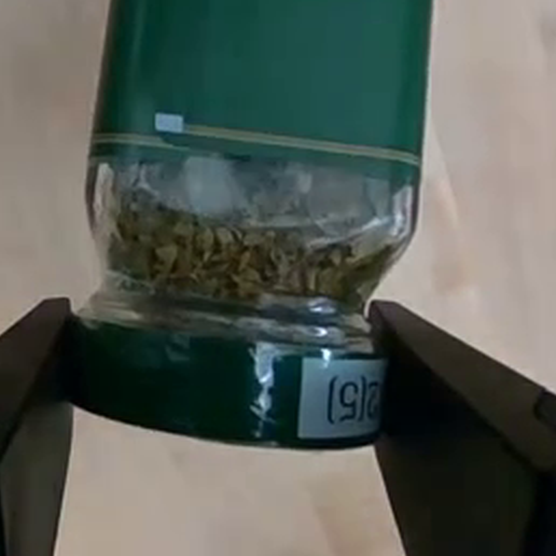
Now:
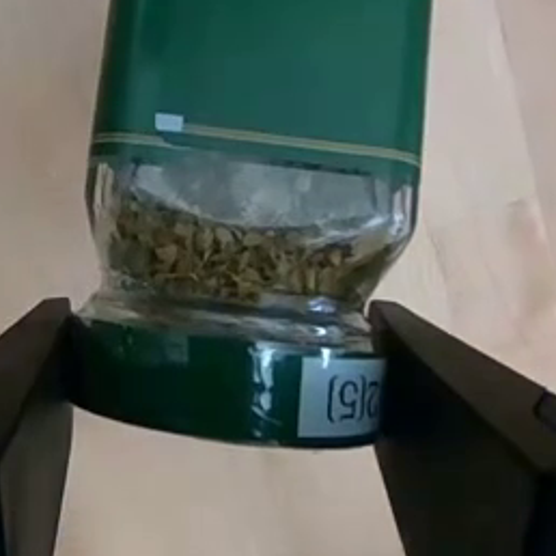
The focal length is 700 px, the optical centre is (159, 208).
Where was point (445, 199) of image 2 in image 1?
hidden
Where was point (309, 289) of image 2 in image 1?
moved
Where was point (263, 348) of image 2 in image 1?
moved
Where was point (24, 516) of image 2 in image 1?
on the gripper
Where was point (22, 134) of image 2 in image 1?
out of view
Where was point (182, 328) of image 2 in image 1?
on the gripper
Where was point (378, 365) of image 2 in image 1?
on the gripper
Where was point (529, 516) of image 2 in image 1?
on the gripper
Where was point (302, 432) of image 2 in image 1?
on the gripper
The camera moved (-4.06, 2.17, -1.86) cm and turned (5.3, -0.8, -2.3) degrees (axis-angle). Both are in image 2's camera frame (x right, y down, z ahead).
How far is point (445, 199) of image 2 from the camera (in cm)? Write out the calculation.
Same point in image 1: hidden, so can't triangulate
Depth: about 27.9 cm
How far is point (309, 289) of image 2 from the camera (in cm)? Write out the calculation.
Same point in image 1: it moved, so can't triangulate
Depth: about 8.7 cm
